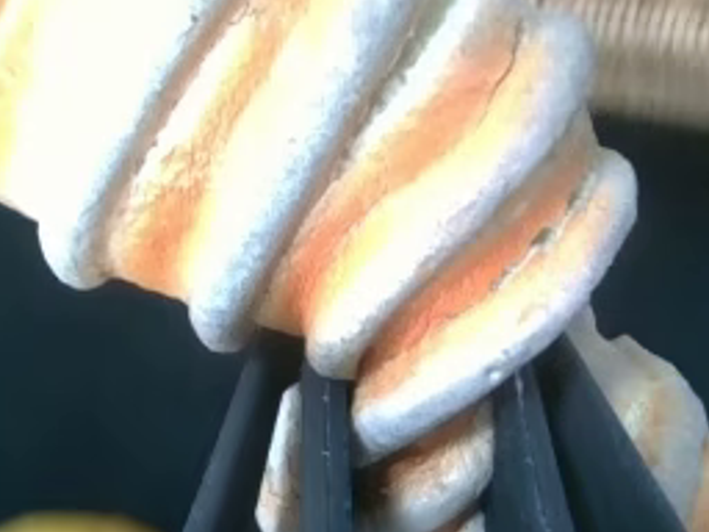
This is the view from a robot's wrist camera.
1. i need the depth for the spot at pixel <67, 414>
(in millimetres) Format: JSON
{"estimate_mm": 264}
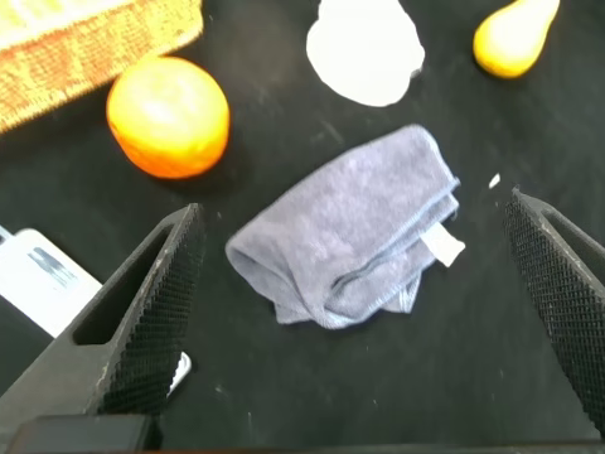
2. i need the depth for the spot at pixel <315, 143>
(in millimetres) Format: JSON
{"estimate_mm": 329}
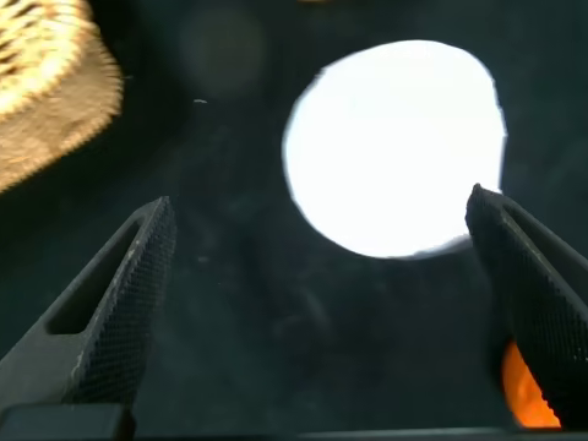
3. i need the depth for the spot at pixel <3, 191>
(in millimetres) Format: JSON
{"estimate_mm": 167}
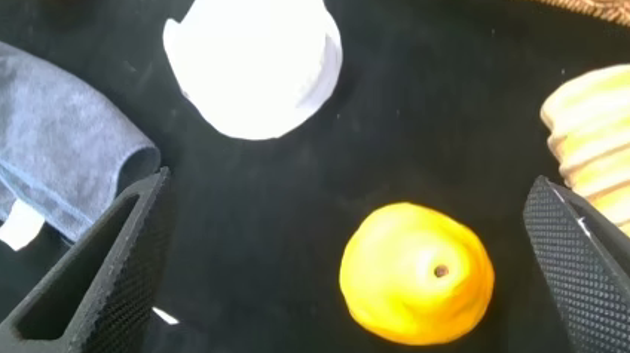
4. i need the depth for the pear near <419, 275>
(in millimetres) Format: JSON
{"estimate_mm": 192}
